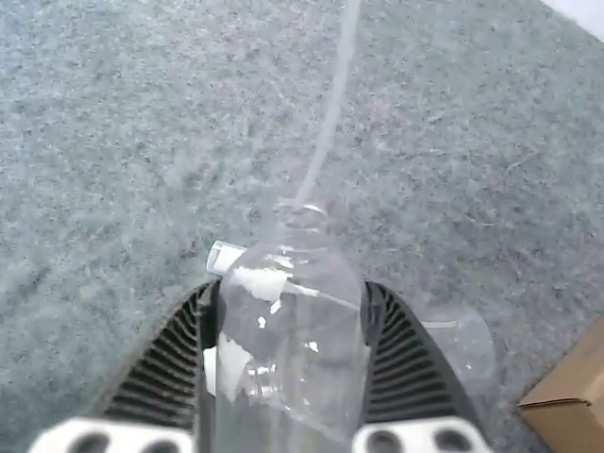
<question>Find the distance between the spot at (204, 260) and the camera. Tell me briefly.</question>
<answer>Somewhere near 0.242m.</answer>
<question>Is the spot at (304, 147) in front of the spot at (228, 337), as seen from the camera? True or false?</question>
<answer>false</answer>
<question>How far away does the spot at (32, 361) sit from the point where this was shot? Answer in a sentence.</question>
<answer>I'd estimate 0.207m.</answer>
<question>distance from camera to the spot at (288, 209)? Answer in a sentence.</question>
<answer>The spot at (288, 209) sits about 0.263m away.</answer>
